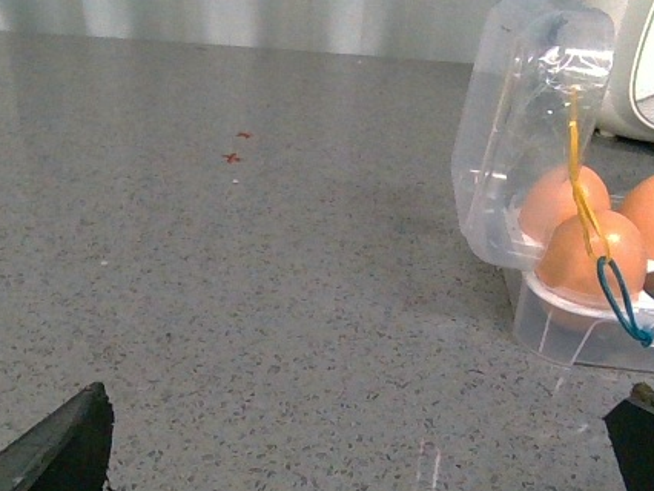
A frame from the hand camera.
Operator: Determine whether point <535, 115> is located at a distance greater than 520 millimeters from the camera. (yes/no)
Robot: no
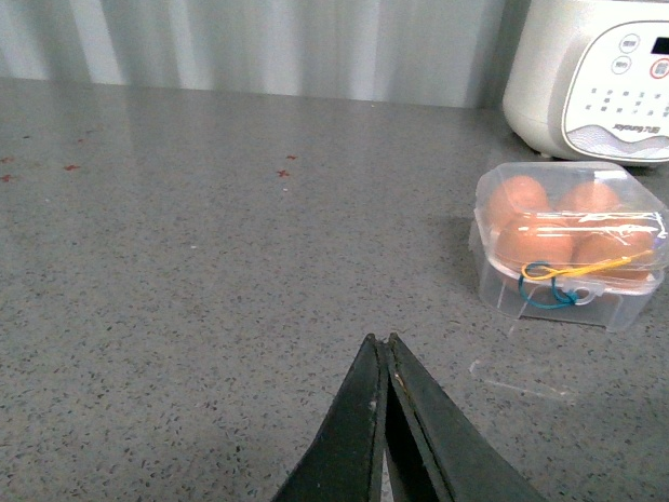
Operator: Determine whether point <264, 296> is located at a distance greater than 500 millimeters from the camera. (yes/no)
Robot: no
